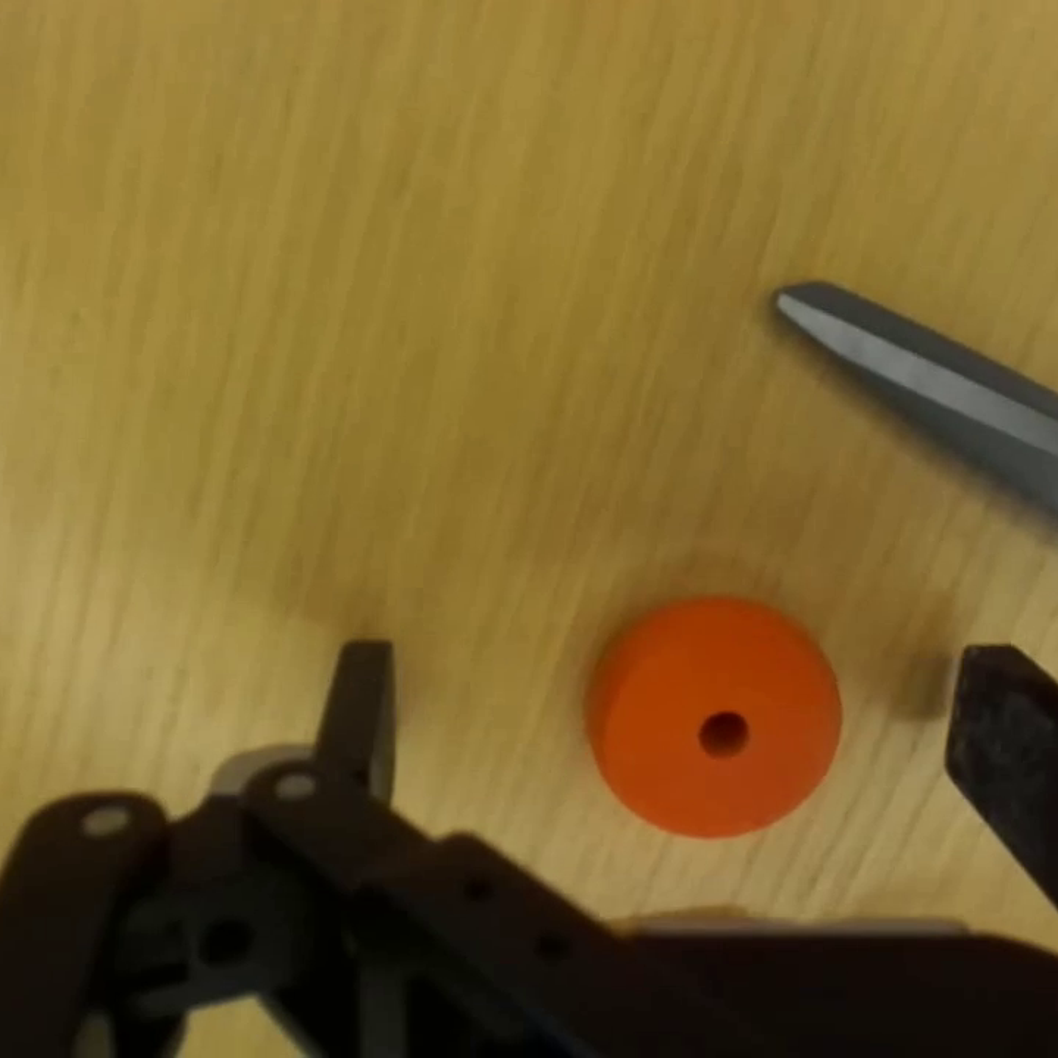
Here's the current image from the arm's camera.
Judging by the image, how wide do you think the round orange block at x=713, y=698 is? Answer: I'd estimate 3.6cm.
Give the depth of the round orange block at x=713, y=698 relative to the camera. Answer: I'd estimate 15.3cm.
Measure the straight-line distance from the round orange block at x=713, y=698 to the tabletop at x=44, y=368. Answer: Roughly 10.3cm.
